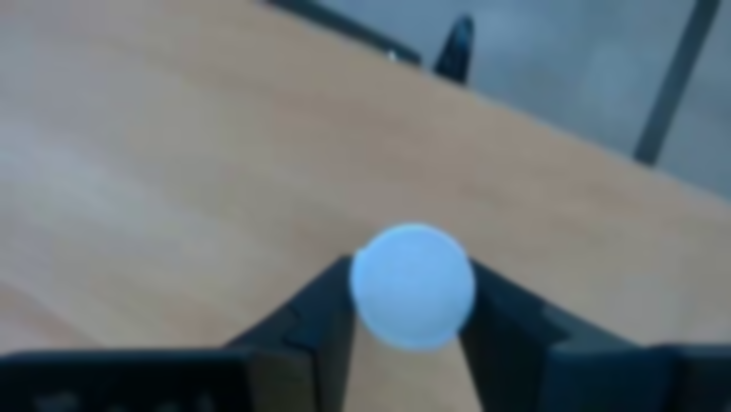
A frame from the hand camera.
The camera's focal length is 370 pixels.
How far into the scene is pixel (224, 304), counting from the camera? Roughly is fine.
141 millimeters.
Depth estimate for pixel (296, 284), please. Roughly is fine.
141 millimeters.
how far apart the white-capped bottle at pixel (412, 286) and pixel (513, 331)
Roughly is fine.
23 millimeters.
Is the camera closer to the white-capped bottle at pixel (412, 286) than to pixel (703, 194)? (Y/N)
Y.
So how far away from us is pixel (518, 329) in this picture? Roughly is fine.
67 millimeters.
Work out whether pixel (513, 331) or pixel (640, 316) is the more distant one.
Pixel (640, 316).
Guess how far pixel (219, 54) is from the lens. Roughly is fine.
144 millimeters.
